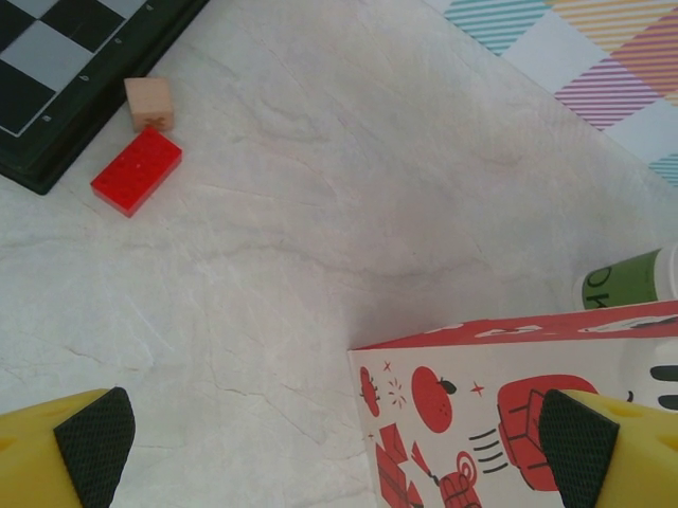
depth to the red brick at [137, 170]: 12 inches
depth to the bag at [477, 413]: 8 inches
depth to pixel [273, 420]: 12 inches
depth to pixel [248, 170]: 14 inches
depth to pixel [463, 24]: 19 inches
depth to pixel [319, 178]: 15 inches
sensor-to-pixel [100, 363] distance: 11 inches
